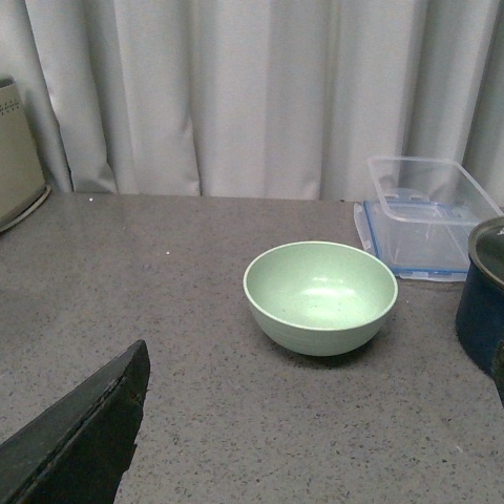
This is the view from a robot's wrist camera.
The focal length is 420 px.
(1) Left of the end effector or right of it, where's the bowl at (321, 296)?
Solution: right
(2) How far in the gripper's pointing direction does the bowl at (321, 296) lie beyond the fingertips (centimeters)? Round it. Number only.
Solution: 27
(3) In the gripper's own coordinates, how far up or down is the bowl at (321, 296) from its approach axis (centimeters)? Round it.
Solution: down 18
